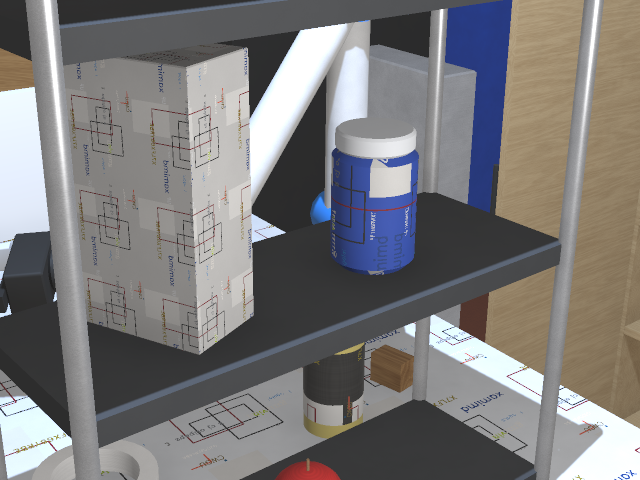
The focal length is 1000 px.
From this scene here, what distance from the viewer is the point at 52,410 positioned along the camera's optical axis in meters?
0.590

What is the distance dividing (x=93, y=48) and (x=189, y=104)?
0.088 m

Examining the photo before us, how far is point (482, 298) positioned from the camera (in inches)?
103.05

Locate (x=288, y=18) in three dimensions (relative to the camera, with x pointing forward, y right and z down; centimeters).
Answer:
(56.0, -1.8, -12.4)

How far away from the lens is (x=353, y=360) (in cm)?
93.6

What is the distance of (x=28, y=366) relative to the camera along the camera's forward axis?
617mm

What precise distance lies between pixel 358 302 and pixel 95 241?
18.6 cm

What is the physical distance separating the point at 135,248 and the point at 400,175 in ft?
0.657

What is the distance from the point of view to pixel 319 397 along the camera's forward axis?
949 millimetres

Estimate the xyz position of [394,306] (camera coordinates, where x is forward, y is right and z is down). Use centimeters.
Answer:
(69.7, 5.2, 4.6)

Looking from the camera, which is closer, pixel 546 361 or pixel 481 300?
pixel 546 361

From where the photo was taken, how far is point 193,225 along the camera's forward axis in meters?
0.596

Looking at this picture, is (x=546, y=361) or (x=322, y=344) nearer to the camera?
(x=322, y=344)

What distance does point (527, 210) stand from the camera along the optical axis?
1.652 meters

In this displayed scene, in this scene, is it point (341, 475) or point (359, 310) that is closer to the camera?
point (359, 310)

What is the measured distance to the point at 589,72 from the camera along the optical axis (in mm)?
745

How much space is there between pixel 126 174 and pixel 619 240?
1419 mm
